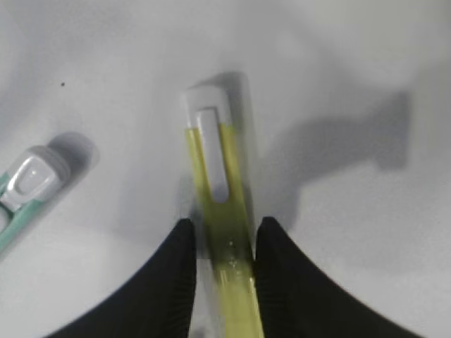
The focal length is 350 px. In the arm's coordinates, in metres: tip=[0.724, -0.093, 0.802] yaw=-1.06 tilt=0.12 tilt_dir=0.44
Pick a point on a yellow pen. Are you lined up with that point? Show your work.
Yellow pen: at (223, 232)
Where the gripper would land: (223, 228)
Offset right in the picture ≈ 0.000 m
Offset up in the picture ≈ 0.001 m
Picture right, in the arm's axes = (cos(yaw), sin(yaw)) = (cos(-1.06), sin(-1.06)) = (0.489, -0.872)
Picture up, in the arm's axes = (-sin(yaw), cos(yaw)) = (0.872, 0.489)
Move = offset right × picture right + offset up × picture up = 0.000 × (0.489, -0.872) + 0.001 × (0.872, 0.489) = (0.001, 0.000) m
New position = tip + move = (0.724, -0.093) + (0.001, 0.000) = (0.725, -0.093) m
Distance to move = √(0.001² + 0.000²) = 0.001 m
Lined up (within 0.02 m)? 0.001 < 0.02, so yes
